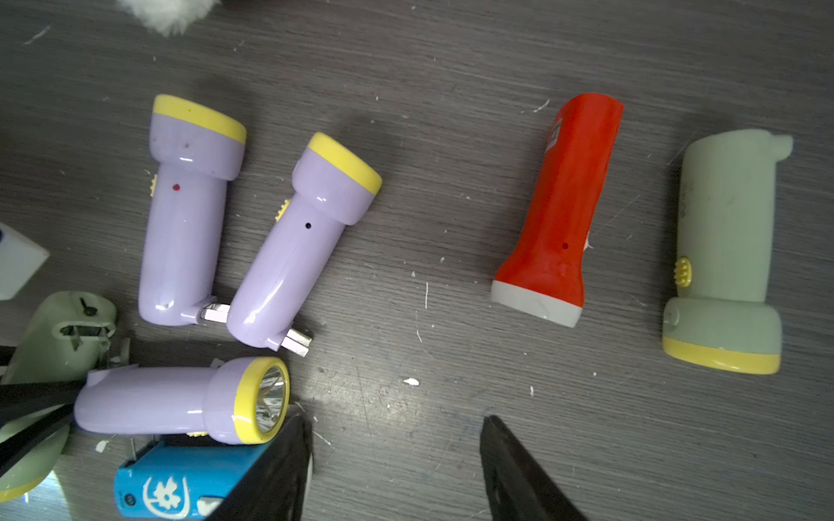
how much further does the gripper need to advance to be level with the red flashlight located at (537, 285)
7.0 cm
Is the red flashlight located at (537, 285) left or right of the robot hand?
right
